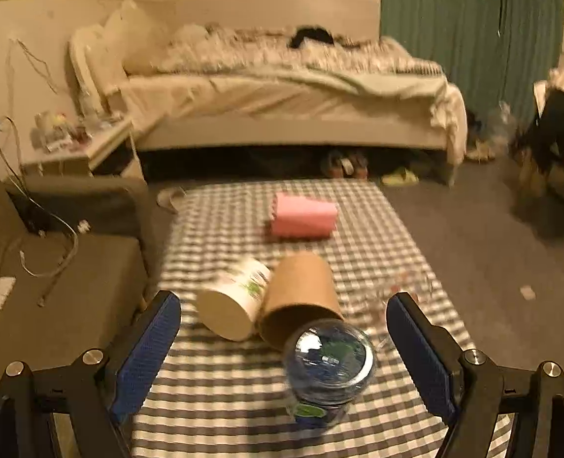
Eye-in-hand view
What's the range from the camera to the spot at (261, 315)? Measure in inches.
About 11.4 inches.

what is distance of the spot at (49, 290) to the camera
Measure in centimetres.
About 60.2 centimetres.

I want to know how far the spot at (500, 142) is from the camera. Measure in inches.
About 82.6 inches.

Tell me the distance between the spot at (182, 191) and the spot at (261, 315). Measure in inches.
About 52.1 inches.

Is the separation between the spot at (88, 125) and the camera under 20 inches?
No.

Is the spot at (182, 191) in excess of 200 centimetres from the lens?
No.

